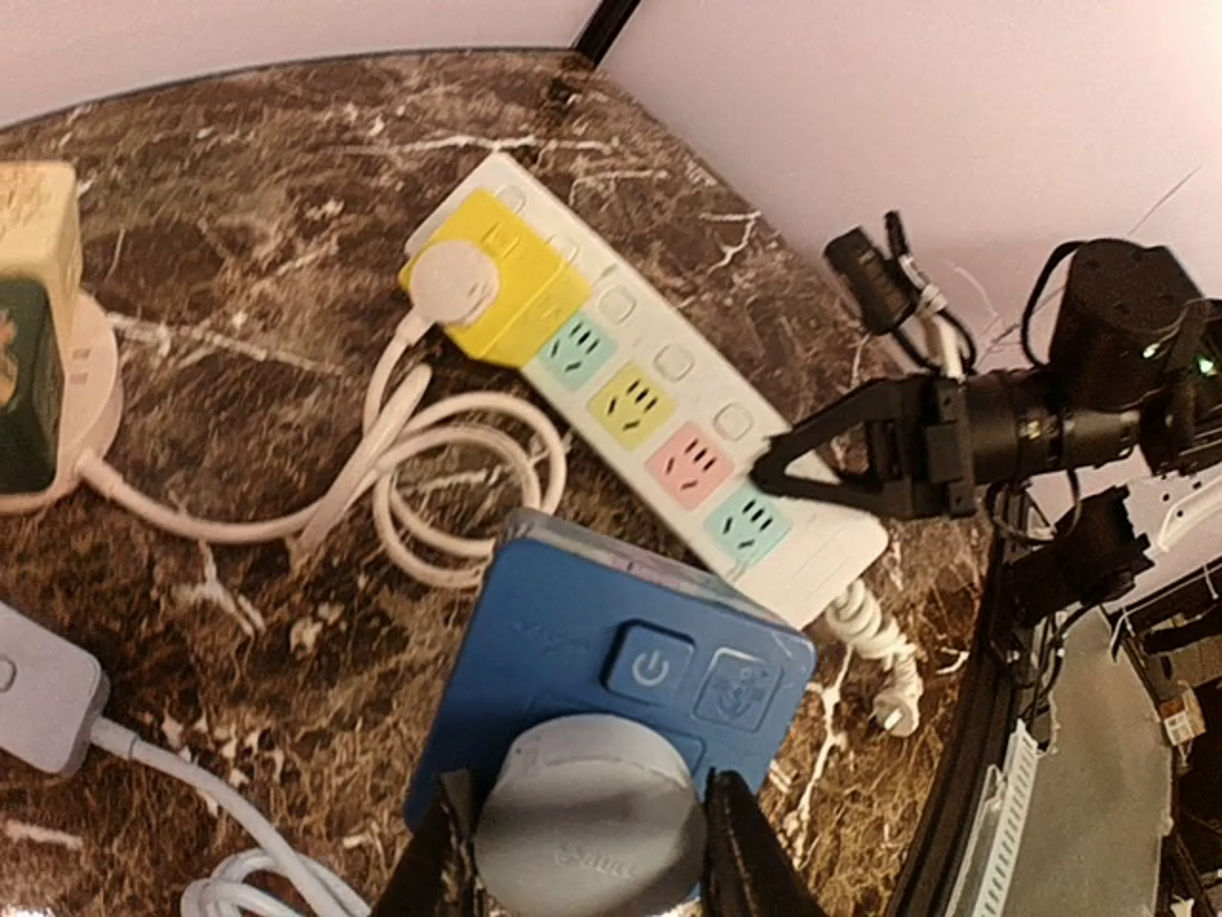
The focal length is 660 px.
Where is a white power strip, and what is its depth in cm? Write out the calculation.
Position in the image: (631, 373)
Edges: (593, 446), (702, 339)
Size in pixels = sqrt((702 - 593)^2 + (446 - 339)^2) = 153 px
Physical size ≈ 7.7 cm
Distance from the camera = focal length * physical size / size in pixels = 660 * 7.7 / 153 = 33.2 cm
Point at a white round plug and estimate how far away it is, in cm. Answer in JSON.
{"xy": [592, 822], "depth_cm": 8.3}
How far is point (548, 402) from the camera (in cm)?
36.2
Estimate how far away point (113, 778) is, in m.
0.169
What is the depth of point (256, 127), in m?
0.358
